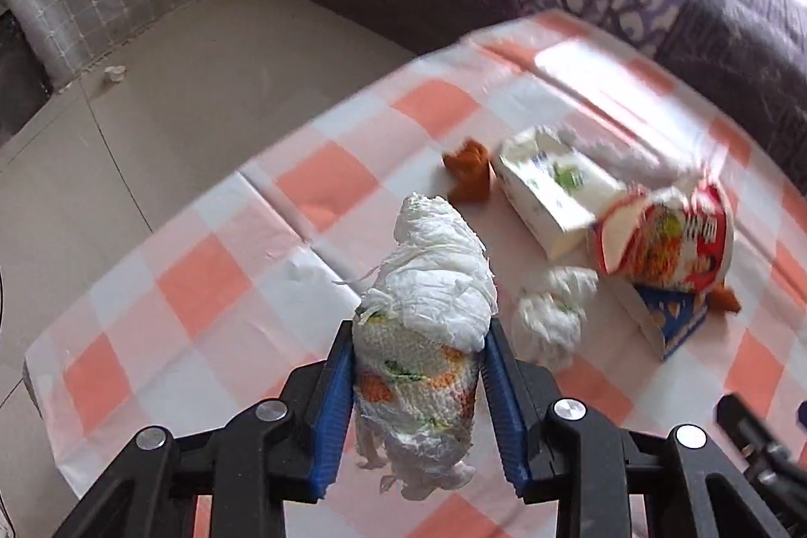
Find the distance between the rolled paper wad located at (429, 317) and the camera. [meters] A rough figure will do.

Its depth is about 0.10 meters.

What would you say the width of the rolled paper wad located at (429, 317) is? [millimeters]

Best guess: 34 millimeters.

